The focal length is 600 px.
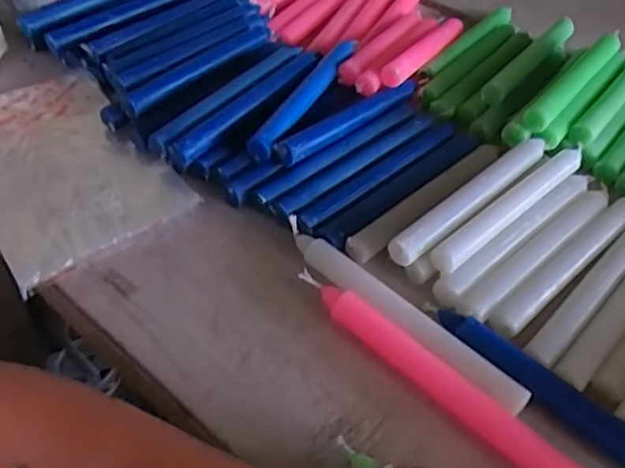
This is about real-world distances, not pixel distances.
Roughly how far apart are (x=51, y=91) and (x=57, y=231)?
193 mm

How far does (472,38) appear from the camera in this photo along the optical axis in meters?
0.71

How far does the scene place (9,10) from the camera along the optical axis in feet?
2.36

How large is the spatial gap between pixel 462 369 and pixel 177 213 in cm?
26.1

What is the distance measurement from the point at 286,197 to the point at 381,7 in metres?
0.38

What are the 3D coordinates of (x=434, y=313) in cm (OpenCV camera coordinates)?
(8.9, 5.8, 44.1)

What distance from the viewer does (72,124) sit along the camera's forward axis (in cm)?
59.4

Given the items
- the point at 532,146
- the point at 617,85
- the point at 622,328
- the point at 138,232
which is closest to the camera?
the point at 622,328

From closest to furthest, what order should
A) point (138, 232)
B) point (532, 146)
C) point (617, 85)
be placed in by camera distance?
point (138, 232)
point (532, 146)
point (617, 85)

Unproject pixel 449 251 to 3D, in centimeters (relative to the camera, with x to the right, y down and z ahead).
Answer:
(10.3, 1.3, 45.7)

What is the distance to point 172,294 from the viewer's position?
46.3cm

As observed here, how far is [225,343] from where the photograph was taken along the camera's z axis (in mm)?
433

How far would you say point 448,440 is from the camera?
384 mm

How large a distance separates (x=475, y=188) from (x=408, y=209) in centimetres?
5.7

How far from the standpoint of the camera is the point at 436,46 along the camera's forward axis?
0.68m

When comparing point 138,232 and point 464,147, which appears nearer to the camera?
point 138,232

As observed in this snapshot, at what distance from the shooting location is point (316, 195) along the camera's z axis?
507 mm

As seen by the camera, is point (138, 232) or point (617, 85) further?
point (617, 85)

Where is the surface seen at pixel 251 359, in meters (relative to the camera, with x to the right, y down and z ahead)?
(-0.043, 0.088, 0.424)

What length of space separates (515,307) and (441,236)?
7.5 cm

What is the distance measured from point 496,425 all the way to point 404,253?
13.3 cm

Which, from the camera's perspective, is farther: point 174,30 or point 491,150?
point 174,30

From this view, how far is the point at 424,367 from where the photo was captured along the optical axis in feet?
1.35
